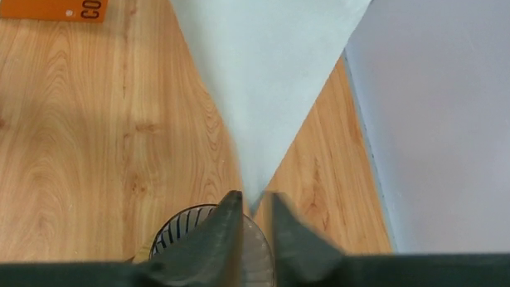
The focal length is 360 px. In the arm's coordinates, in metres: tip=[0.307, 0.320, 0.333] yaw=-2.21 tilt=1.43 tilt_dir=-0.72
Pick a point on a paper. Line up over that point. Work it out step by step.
Paper: pixel (270, 14)
Where the gripper would land: (244, 202)
Error right in the image ≈ -0.018 m, ignoring height (the point only appears right of the landing spot because of the viewpoint)
Error up in the image ≈ 0.048 m
Image right, in the arm's axes = (cos(yaw), sin(yaw)) = (cos(-2.21), sin(-2.21)) = (-0.597, -0.803)
Image up, in the arm's axes = (-sin(yaw), cos(yaw)) = (0.803, -0.597)
Move = error right × image right + error up × image up = -0.018 × (-0.597, -0.803) + 0.048 × (0.803, -0.597) = (0.049, -0.014) m
Target = tip + move = (0.307, 0.320) + (0.049, -0.014) = (0.356, 0.306) m
Distance to move = √(0.049² + (-0.014)²) = 0.051 m
Lined up before the move (within 0.02 m)? 0.051 ≥ 0.02, so no
